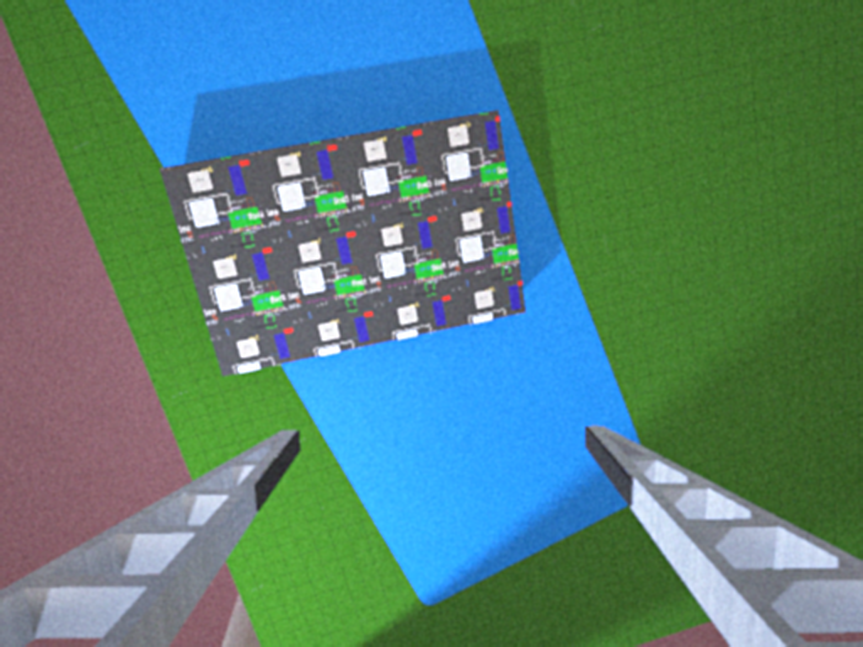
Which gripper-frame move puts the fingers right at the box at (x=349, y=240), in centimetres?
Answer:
Left by 6.2 centimetres, up by 6.5 centimetres and forward by 19.1 centimetres.
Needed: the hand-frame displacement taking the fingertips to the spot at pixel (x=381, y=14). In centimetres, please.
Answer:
Left by 4.1 centimetres, up by 22.2 centimetres and forward by 22.4 centimetres.
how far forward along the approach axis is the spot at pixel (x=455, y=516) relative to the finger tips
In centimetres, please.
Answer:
26.4 centimetres.
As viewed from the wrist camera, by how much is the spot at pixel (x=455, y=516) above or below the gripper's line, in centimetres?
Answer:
Down by 17.9 centimetres.
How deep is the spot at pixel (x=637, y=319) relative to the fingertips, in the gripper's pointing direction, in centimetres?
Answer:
27.4 centimetres.
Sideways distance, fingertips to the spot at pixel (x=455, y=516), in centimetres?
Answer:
Right by 1.5 centimetres.
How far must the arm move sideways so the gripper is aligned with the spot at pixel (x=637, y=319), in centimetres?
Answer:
Right by 17.1 centimetres.
